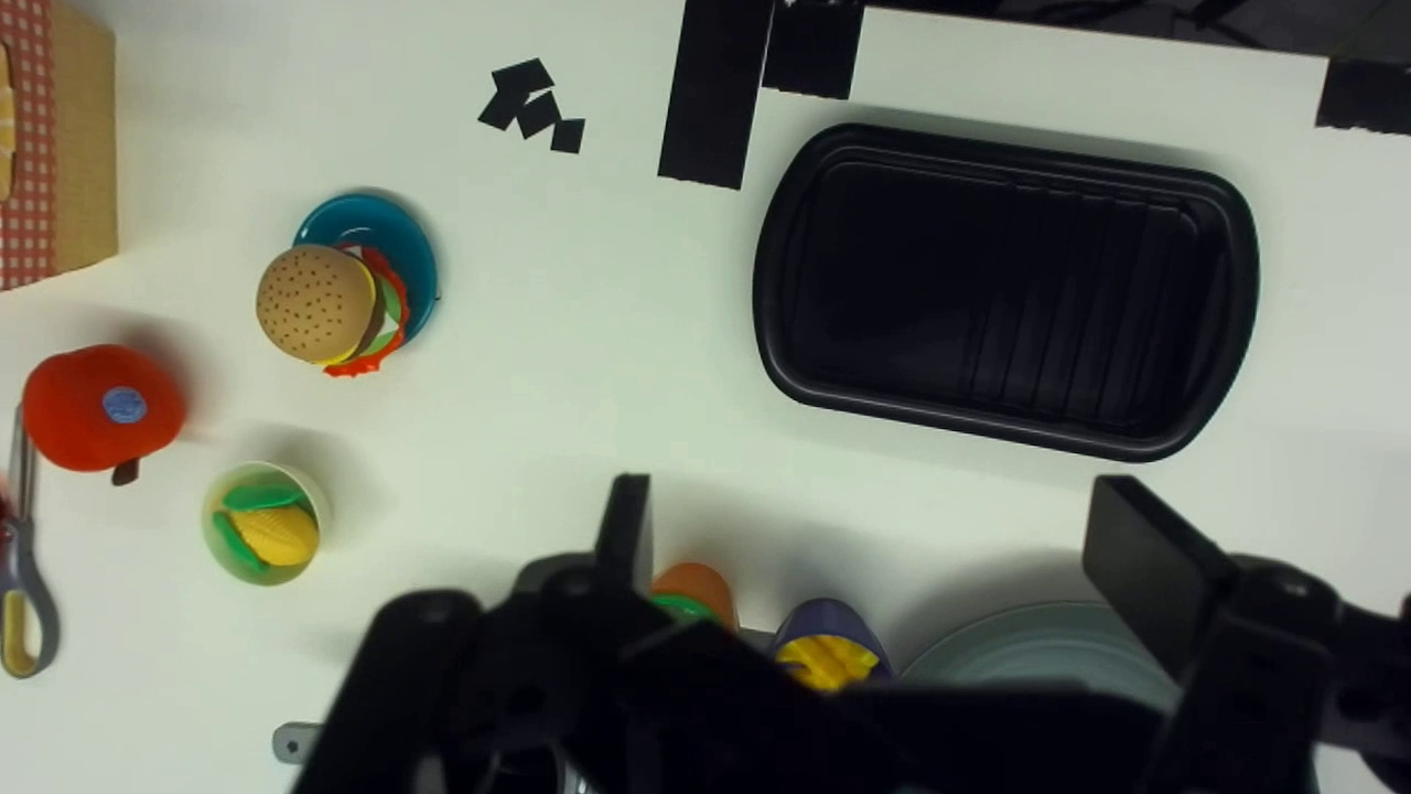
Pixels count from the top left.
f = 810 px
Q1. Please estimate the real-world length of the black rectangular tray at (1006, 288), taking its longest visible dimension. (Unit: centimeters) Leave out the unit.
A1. 25.0

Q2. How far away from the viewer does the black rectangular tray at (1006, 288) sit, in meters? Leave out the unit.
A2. 0.444

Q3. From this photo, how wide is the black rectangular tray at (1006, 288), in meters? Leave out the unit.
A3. 0.150

